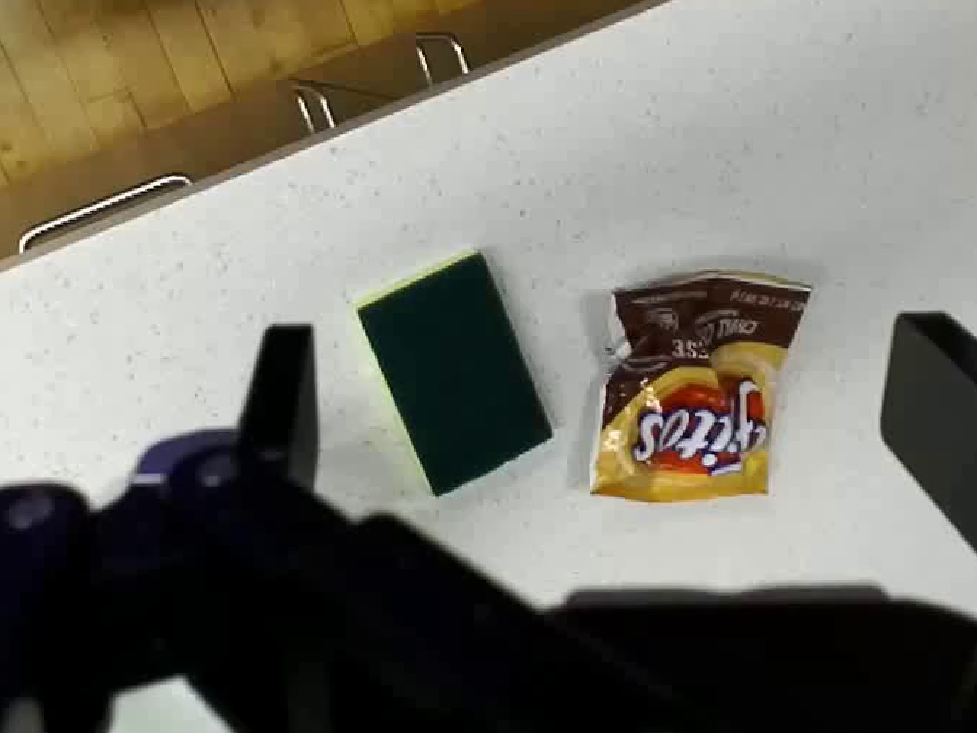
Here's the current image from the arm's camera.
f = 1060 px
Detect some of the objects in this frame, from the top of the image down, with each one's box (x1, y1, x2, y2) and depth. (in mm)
1. green sponge: [358, 252, 551, 494]; 531 mm
2. Fritos chip bag: [592, 271, 810, 502]; 560 mm

